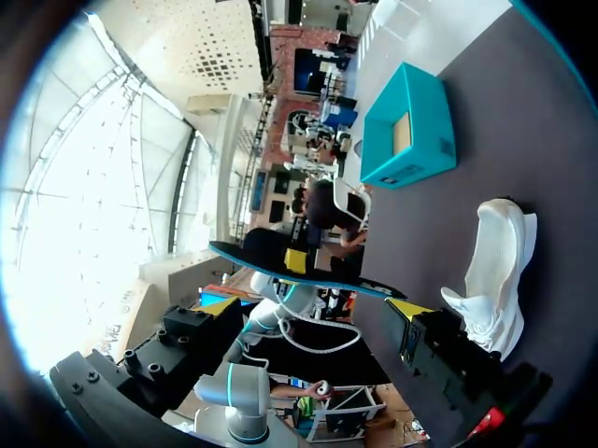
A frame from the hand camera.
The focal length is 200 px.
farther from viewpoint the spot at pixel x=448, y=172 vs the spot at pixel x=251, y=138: the spot at pixel x=251, y=138
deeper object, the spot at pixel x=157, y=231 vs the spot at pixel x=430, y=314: the spot at pixel x=157, y=231
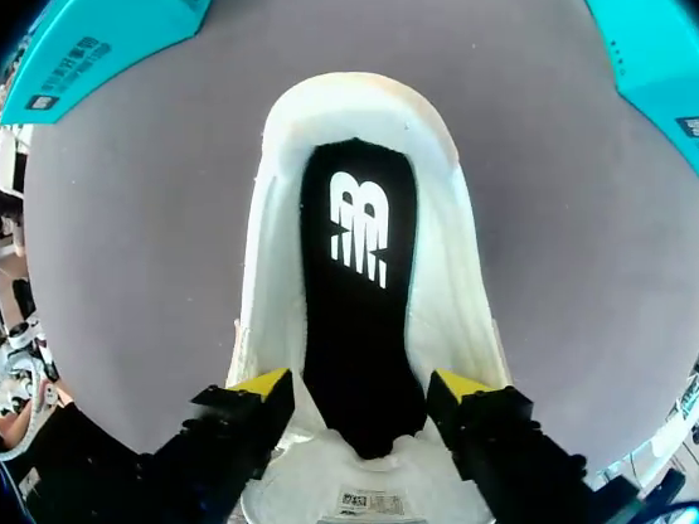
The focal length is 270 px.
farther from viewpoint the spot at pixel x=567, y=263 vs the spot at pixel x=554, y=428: the spot at pixel x=554, y=428
